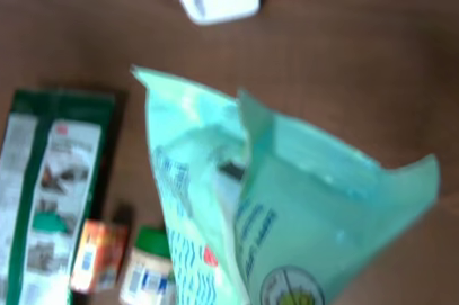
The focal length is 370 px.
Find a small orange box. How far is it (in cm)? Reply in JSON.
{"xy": [103, 241], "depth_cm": 40.4}
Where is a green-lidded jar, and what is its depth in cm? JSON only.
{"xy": [148, 293], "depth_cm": 36.9}
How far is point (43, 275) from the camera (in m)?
0.416
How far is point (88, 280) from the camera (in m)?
0.398
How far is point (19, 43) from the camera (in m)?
0.514
